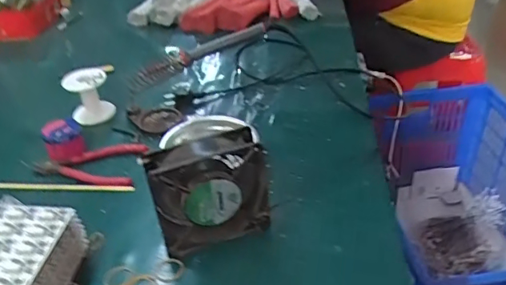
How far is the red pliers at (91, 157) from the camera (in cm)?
67.0
